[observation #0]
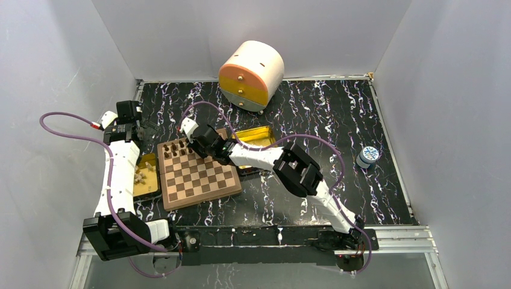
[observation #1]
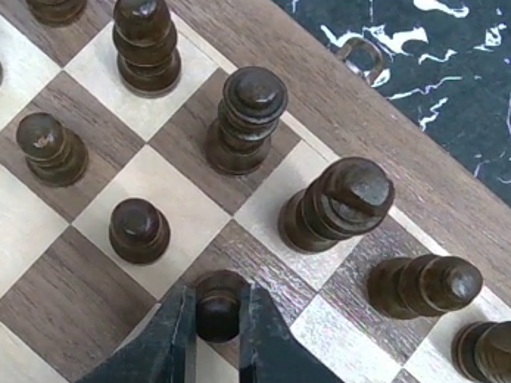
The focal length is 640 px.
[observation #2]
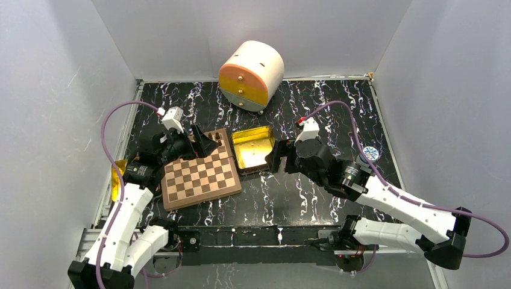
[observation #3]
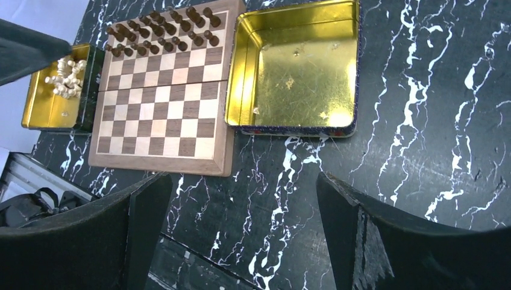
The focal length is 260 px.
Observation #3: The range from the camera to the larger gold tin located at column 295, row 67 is 385 mm.
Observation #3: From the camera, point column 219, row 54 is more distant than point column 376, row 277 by 334 mm.
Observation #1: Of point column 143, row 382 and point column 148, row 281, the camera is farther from point column 148, row 281.
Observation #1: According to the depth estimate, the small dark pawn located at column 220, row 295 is 152 mm from the camera.
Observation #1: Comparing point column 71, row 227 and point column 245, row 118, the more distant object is point column 71, row 227.
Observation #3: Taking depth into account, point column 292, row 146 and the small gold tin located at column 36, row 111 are 559 mm apart.
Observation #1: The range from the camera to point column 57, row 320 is 161 mm.
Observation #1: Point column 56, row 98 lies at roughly 173 mm from the camera.
